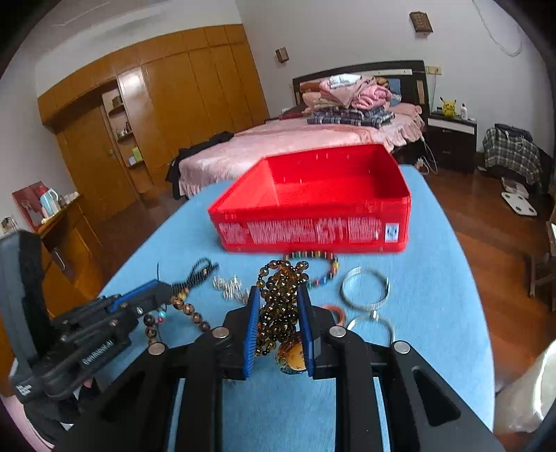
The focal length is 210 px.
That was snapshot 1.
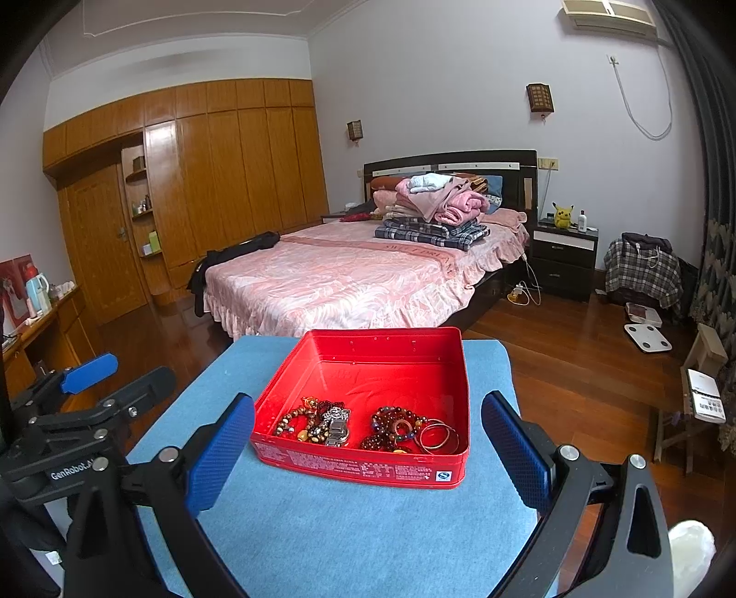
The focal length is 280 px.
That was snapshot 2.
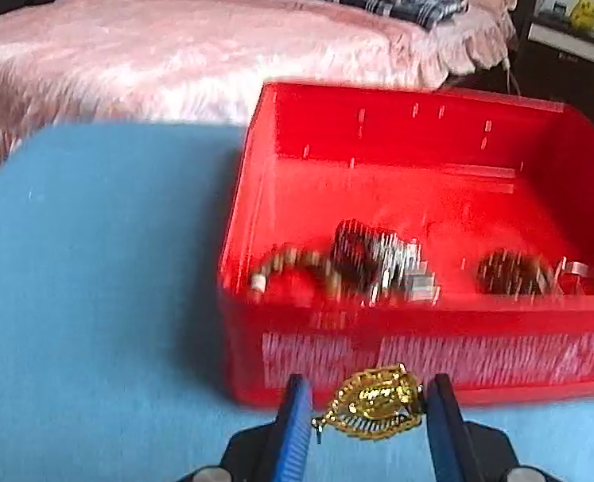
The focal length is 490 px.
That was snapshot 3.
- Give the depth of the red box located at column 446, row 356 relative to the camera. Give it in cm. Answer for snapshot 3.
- 17.6 centimeters.
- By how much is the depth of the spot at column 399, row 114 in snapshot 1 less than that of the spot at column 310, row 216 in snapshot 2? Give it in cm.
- 219.7 centimeters.
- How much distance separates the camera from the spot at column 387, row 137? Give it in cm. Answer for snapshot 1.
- 117.0 centimeters.
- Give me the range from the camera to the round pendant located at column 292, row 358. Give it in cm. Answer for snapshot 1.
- 10.2 centimeters.
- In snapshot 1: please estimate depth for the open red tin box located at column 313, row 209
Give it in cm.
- 21.2 centimeters.
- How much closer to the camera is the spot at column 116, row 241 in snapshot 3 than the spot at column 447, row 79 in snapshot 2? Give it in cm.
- 152.9 centimeters.
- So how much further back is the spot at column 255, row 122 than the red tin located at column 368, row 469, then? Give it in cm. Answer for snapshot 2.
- 238.3 centimeters.
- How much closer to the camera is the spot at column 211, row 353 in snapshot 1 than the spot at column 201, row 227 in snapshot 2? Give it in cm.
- 256.4 centimeters.
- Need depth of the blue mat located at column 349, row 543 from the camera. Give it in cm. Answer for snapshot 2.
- 20.4 centimeters.
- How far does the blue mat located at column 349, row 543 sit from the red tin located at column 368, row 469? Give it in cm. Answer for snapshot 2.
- 8.1 centimeters.
